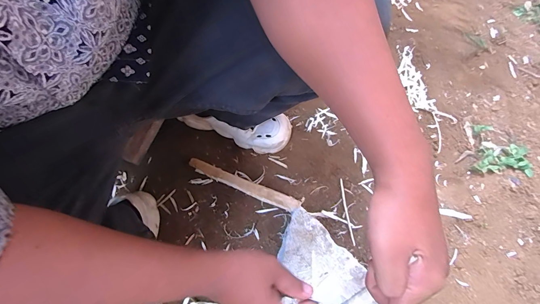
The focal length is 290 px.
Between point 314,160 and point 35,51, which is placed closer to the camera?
point 35,51

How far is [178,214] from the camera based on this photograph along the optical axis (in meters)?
0.65

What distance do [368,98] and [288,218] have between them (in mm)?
383

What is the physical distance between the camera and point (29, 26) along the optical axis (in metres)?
0.17

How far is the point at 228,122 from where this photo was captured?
0.59 m

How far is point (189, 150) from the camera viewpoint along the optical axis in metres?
0.69

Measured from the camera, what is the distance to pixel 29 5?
16.8cm

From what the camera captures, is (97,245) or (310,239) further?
(310,239)

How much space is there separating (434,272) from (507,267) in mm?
598

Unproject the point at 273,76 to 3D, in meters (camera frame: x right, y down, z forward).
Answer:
(0.004, -0.084, 0.322)

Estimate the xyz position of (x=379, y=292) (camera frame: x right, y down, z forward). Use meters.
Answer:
(0.096, 0.124, 0.258)

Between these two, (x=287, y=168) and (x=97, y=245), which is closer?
(x=97, y=245)

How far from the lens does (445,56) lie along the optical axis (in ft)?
2.50

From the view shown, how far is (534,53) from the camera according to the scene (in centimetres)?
83.8

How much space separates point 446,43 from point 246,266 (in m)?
0.78

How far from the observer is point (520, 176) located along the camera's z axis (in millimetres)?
690

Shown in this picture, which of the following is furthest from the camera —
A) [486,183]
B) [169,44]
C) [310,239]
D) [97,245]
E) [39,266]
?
[486,183]

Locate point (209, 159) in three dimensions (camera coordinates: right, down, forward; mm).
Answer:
(-141, 17, 679)

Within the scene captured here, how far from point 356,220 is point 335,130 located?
191 mm

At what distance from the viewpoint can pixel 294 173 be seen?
611mm

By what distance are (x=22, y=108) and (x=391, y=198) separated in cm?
33.5

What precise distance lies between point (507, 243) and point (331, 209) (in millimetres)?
440

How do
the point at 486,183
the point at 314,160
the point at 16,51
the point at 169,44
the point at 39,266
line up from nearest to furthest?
the point at 16,51 → the point at 39,266 → the point at 169,44 → the point at 314,160 → the point at 486,183
